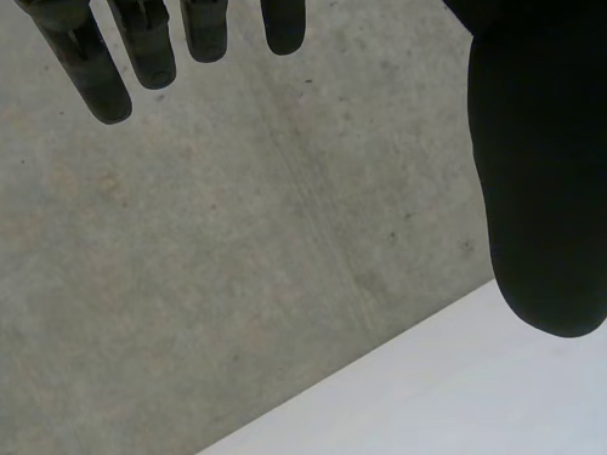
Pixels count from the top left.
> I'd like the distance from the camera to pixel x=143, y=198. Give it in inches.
26 inches.
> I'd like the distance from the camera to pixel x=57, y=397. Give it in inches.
26 inches.
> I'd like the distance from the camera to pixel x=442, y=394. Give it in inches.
22 inches.
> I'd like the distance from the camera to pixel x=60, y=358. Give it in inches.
26 inches.
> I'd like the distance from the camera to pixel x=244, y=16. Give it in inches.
27 inches.
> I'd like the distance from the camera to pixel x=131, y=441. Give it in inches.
27 inches.
